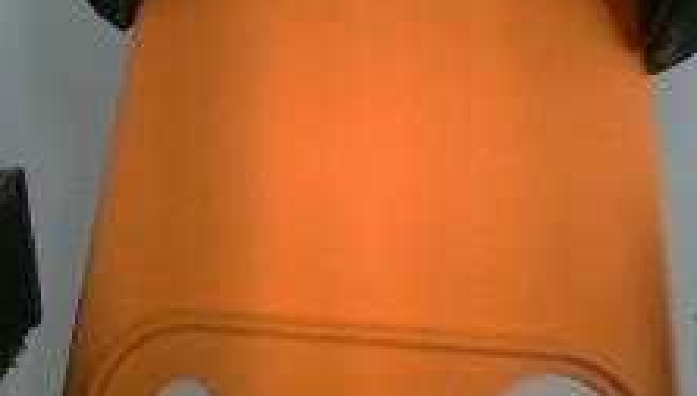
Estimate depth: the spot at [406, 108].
approximately 81 millimeters
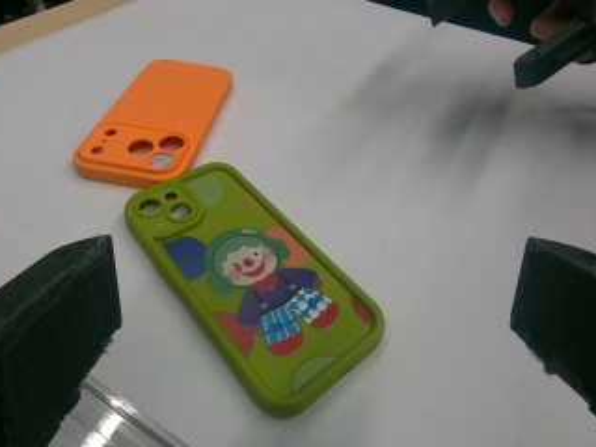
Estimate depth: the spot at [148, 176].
approximately 250 millimeters
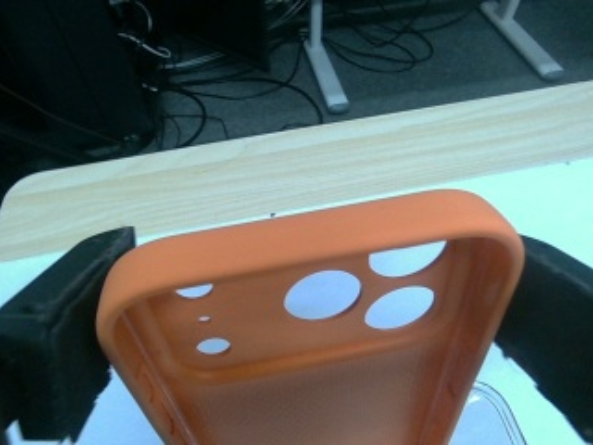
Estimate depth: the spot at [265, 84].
approximately 1467 millimeters
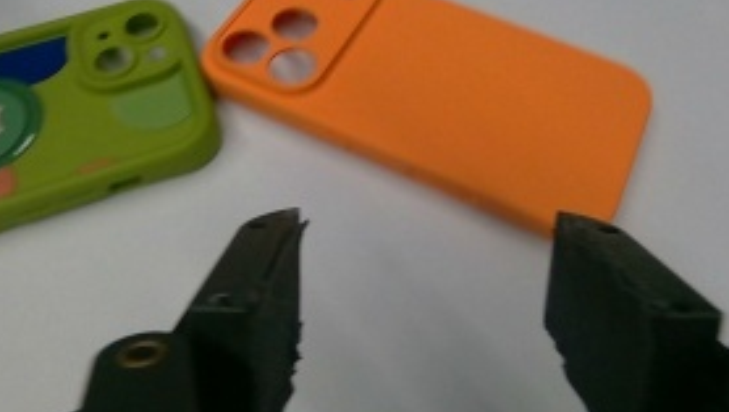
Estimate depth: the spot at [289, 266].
approximately 91 millimeters
